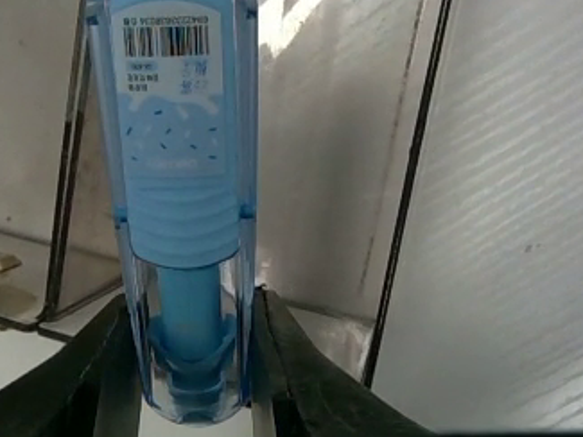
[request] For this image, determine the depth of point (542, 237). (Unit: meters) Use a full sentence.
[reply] Point (542, 237) is at a depth of 0.206 m.
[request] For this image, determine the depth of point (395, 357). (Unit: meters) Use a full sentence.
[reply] Point (395, 357) is at a depth of 0.218 m.
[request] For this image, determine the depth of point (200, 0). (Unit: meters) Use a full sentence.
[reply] Point (200, 0) is at a depth of 0.105 m.
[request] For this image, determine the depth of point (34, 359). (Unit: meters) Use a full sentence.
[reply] Point (34, 359) is at a depth of 0.243 m.
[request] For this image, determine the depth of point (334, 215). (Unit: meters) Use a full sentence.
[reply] Point (334, 215) is at a depth of 0.215 m.
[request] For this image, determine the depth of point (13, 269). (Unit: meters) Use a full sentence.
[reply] Point (13, 269) is at a depth of 0.200 m.
